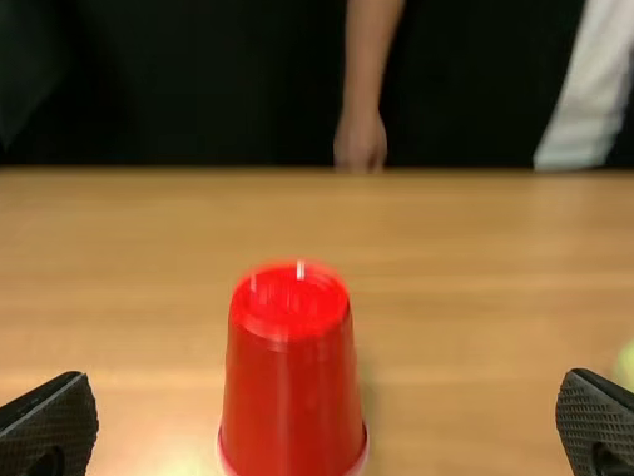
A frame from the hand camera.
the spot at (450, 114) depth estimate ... 66 cm.
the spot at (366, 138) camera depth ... 66 cm.
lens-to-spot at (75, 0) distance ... 60 cm.
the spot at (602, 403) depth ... 7 cm.
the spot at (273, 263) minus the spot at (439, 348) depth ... 9 cm.
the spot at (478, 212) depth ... 57 cm.
